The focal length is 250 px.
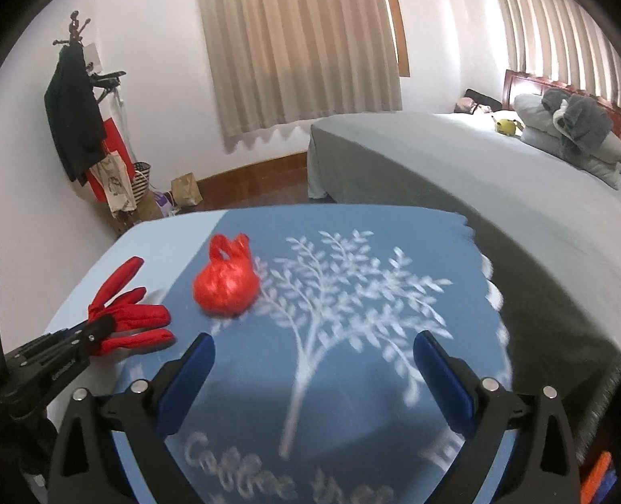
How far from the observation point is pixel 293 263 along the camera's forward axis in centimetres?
24.3

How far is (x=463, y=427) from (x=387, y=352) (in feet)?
0.326

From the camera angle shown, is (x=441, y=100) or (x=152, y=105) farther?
(x=441, y=100)

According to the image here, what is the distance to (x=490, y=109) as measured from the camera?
5.402 feet

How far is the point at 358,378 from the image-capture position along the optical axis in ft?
0.461

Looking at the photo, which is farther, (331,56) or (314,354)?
(331,56)

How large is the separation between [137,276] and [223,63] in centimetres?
184.7

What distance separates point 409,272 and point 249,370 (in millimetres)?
157

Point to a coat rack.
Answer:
(74, 31)

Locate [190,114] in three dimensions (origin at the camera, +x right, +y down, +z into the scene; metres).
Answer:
(-0.943, -1.093, 1.551)

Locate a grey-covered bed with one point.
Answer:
(474, 170)

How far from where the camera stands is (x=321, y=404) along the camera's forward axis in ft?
0.427

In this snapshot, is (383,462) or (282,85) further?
(282,85)

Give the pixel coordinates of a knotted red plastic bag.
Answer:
[225,284]

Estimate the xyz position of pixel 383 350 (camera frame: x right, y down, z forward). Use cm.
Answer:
(5.0, 6.7, 15.4)

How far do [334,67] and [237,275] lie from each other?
80.02 inches

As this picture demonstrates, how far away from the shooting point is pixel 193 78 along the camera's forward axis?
1.382m

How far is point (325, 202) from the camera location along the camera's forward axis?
1.481 m

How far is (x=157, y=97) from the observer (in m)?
1.364

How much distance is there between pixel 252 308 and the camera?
0.203 m
